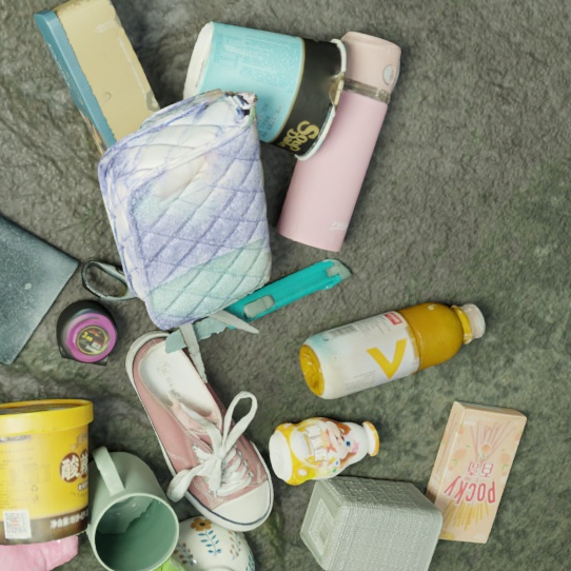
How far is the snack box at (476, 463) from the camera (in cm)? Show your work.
Edges: (490, 406), (449, 540)
Actual size parallel to the image plane ≈ 15.6 cm
Apparent size = √((490 - 449)² + (540 - 406)²) = 140 px
Focal length ≈ 970 px
Depth = focal length · actual size / apparent size = 970 · 15.6 / 140 = 108.1 cm
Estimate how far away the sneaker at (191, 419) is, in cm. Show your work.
Edges: (163, 330), (230, 529)
Actual size parallel to the image plane ≈ 20.4 cm
Apparent size = √((230 - 163)² + (529 - 330)²) = 210 px
Depth = focal length · actual size / apparent size = 970 · 20.4 / 210 = 94.2 cm
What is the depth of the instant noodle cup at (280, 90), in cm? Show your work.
Edges: (190, 58), (338, 101)
Actual size parallel to the image plane ≈ 13.6 cm
Apparent size = √((338 - 190)² + (101 - 58)²) = 154 px
Depth = focal length · actual size / apparent size = 970 · 13.6 / 154 = 85.7 cm
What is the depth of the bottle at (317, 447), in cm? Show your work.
Edges: (269, 457), (378, 435)
Actual size parallel to the image plane ≈ 11.5 cm
Apparent size = √((378 - 269)² + (457 - 435)²) = 111 px
Depth = focal length · actual size / apparent size = 970 · 11.5 / 111 = 100.5 cm
